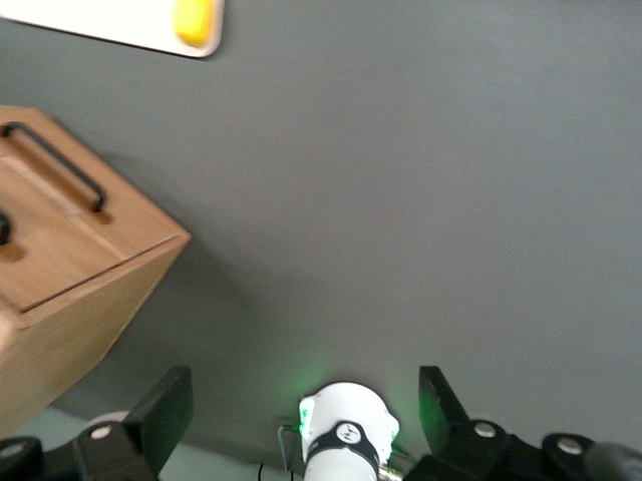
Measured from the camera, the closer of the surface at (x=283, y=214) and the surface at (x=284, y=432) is the surface at (x=283, y=214).
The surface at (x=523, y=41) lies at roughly 0.528 m from the camera.
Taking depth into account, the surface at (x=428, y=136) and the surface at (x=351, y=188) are 0.142 m apart.
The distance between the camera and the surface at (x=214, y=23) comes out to 0.561 m.
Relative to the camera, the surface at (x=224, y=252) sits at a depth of 0.686 m.
